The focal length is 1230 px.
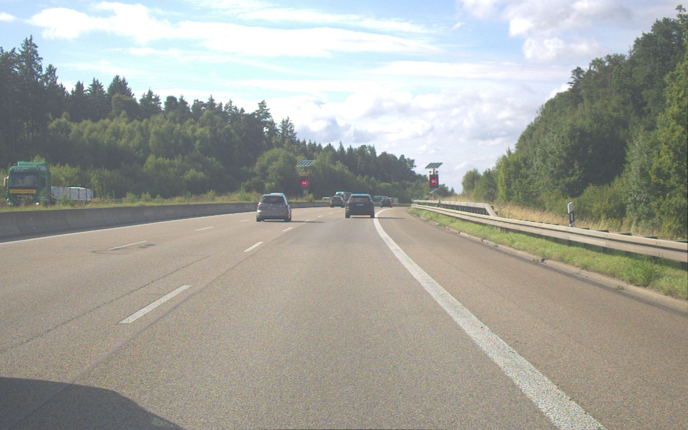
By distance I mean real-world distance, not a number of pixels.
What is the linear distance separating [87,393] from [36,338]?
3692 mm

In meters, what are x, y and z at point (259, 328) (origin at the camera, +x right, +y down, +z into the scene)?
(-0.92, 1.30, 13.68)

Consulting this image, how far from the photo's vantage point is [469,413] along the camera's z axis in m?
8.45

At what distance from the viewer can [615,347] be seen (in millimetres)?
12201

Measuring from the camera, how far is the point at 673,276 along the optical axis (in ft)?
63.8

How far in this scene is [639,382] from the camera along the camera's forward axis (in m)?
9.92

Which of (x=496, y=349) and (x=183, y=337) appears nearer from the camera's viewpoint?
(x=496, y=349)

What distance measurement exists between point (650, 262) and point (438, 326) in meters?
7.22

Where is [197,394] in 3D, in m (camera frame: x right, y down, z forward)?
(-1.08, 1.37, 9.19)

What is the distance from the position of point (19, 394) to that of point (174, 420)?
163cm

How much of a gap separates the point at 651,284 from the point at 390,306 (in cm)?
561

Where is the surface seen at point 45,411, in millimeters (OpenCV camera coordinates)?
(-2030, 1365, 8419)

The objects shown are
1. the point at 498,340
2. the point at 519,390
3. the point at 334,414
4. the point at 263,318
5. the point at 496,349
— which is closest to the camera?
the point at 334,414

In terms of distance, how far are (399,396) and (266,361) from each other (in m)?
2.14

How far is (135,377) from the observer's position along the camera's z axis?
9.88 m

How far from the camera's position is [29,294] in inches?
687

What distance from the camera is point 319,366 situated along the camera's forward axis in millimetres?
10642

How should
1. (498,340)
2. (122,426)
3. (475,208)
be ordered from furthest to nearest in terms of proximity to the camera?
(475,208) → (498,340) → (122,426)

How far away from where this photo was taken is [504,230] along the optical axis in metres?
41.1

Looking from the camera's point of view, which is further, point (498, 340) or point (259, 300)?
point (259, 300)

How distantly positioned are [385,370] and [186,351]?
2212mm

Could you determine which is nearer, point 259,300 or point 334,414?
point 334,414

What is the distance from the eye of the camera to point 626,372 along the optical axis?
34.3 feet
